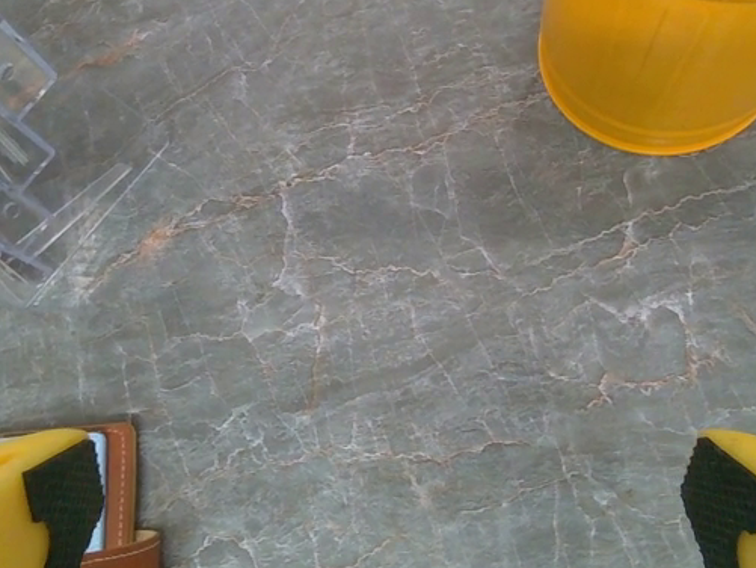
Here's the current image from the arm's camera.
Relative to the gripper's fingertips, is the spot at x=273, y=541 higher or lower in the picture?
In the picture, the spot at x=273, y=541 appears lower than the gripper's fingertips.
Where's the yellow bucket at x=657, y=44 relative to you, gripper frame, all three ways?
The fingertips need to go 2.9 in right, 1.9 in up and 4.0 in forward.
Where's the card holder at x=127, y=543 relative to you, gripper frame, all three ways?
The fingertips need to go 4.0 in left, 5.2 in down and 3.2 in forward.
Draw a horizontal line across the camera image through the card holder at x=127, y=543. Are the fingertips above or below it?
In the camera image, the fingertips are above the card holder at x=127, y=543.
